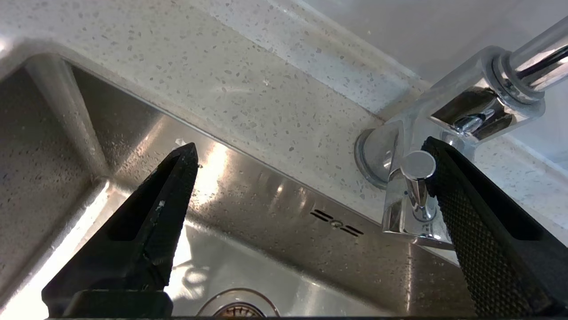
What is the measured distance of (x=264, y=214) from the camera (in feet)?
0.916

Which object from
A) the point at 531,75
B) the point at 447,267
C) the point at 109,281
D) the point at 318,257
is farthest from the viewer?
the point at 318,257

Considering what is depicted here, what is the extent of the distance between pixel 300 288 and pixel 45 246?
0.301 metres

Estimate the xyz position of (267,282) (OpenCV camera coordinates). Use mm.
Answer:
(-21, 153, 377)

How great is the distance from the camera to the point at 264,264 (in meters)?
0.382

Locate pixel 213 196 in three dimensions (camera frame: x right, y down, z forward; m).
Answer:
(-0.070, 0.032, 0.285)

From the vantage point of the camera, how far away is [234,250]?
374 mm

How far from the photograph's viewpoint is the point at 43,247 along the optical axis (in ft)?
1.008

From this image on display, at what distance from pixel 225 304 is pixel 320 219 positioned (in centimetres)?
19.1

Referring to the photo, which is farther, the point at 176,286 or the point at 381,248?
the point at 176,286

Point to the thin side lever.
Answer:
(417, 166)

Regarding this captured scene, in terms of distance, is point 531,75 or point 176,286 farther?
point 176,286

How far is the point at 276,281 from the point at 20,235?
0.277 metres

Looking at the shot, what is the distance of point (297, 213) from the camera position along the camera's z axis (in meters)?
0.254

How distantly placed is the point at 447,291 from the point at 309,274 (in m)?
0.169

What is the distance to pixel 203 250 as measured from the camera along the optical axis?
0.363 m

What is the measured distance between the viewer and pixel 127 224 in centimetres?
7.9

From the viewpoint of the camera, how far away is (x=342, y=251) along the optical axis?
0.951 ft
